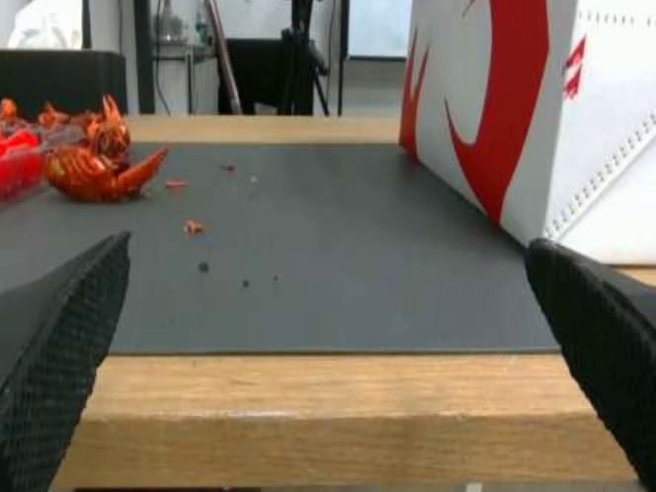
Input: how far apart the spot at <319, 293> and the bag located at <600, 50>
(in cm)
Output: Around 16.5 cm
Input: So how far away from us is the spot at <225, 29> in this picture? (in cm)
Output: Around 262.4 cm
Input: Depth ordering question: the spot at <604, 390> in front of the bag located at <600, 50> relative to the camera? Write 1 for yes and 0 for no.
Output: 1
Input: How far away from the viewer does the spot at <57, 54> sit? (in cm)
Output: Around 63.9 cm
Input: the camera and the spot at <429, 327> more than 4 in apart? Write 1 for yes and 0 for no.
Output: 1
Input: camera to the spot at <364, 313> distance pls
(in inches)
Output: Around 8.3 in
